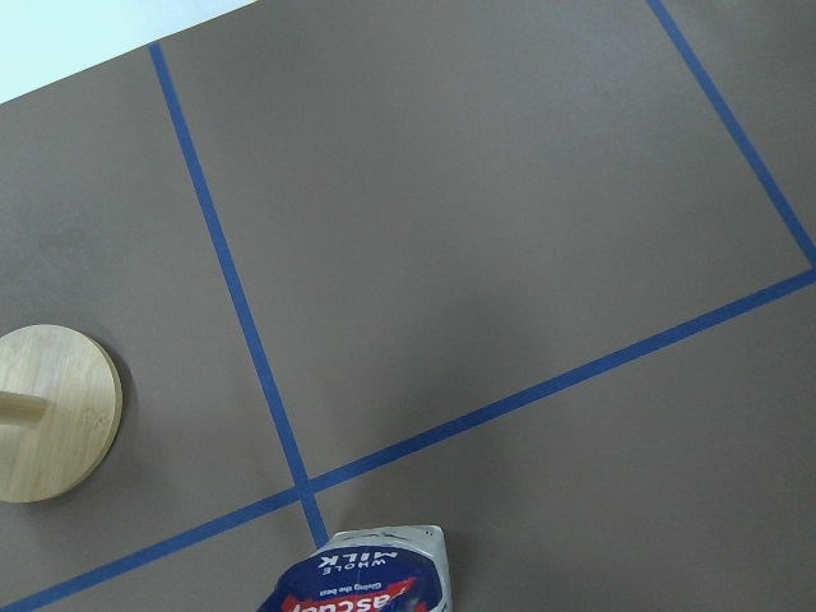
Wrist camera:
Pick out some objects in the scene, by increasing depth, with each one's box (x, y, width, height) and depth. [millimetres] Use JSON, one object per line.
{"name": "milk carton", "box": [258, 525, 193, 87], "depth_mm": 262}
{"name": "round wooden paper towel holder", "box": [0, 325, 122, 177], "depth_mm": 430}

